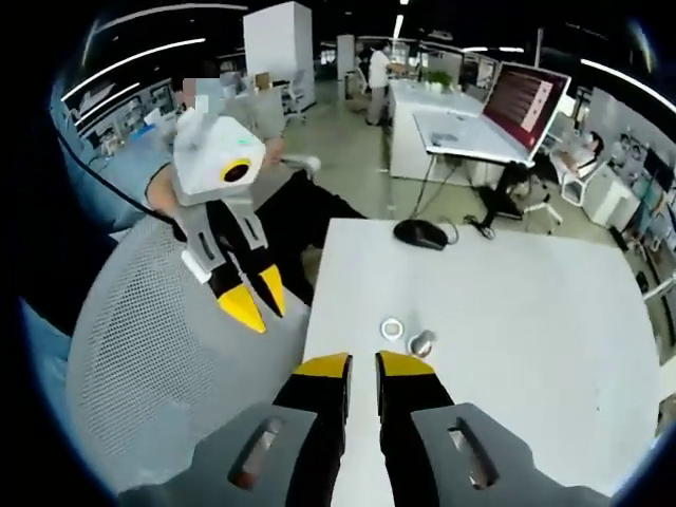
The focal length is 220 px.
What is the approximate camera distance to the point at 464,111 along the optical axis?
1491 millimetres

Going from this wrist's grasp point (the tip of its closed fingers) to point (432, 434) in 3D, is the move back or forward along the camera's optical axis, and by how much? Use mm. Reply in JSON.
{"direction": "back", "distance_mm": 81}

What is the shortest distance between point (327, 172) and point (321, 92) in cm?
378.6

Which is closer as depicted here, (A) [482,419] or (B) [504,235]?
(A) [482,419]

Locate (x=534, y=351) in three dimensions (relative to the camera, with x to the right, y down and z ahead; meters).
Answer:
(0.326, 0.174, 0.276)

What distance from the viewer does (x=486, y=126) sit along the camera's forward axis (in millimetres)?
500

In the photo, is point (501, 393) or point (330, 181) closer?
point (501, 393)

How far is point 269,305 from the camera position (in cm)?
20.0

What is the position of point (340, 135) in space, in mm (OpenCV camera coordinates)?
(-192, -1706, 2881)

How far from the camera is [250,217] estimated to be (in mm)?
201

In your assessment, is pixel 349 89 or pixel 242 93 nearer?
pixel 242 93

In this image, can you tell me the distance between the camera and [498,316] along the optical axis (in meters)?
0.329

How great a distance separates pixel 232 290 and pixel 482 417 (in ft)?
0.595

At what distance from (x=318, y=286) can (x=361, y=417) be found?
22.6 centimetres

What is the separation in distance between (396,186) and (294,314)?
186.1 centimetres

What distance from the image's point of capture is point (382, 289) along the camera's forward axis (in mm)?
375

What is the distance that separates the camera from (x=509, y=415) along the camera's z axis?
0.214 metres

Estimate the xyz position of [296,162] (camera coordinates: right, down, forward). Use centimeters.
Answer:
(-26.9, -43.2, 95.4)

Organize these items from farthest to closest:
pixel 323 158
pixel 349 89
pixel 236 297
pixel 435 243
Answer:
pixel 349 89 → pixel 323 158 → pixel 435 243 → pixel 236 297

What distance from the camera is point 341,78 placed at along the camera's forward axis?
3.987 metres

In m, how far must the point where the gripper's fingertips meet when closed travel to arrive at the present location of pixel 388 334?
0.209

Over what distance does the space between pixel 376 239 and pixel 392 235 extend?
1.43 inches

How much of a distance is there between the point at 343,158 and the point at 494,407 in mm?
2518

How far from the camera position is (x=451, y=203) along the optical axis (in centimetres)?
183.0

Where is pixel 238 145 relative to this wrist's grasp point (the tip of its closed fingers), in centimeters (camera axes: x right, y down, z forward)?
(-9.5, -13.5, 0.4)

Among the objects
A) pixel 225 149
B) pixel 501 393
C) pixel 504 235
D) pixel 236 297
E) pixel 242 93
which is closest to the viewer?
pixel 225 149

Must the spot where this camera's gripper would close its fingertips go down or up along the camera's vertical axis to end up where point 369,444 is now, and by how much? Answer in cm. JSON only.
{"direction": "down", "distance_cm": 19.4}
